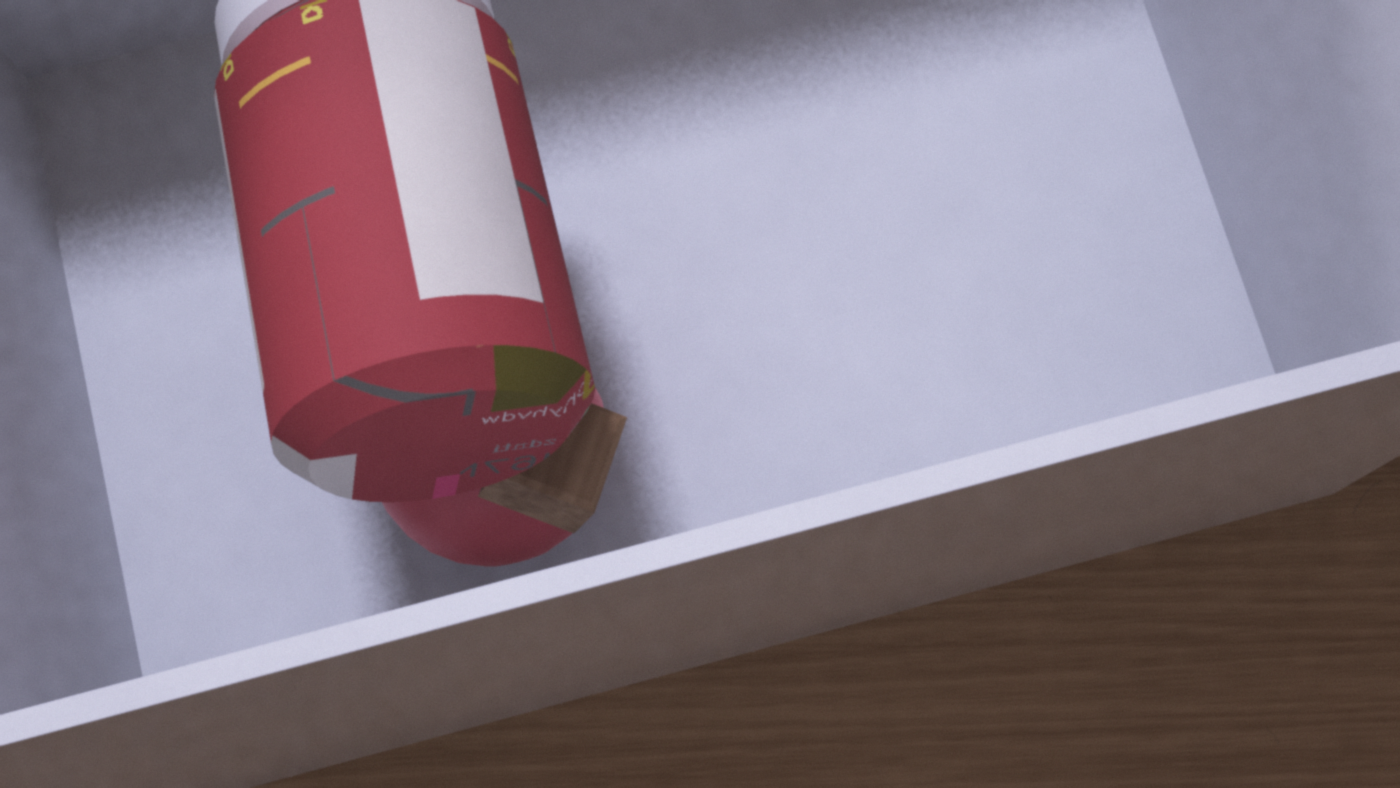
| camera depth of the jar at pixel x=396, y=245 (m) | 0.331 |
| closest to lens, the surface at x=1059, y=501 or the surface at x=590, y=163 | surface at x=1059, y=501 |
| distance the surface at x=1228, y=330 to the jar at pixel x=396, y=245 (m) | 0.232 |
| camera-to-surface at x=229, y=323 distance (m) | 0.470 |
| the surface at x=1242, y=498 distance from lens (m) | 0.412 |
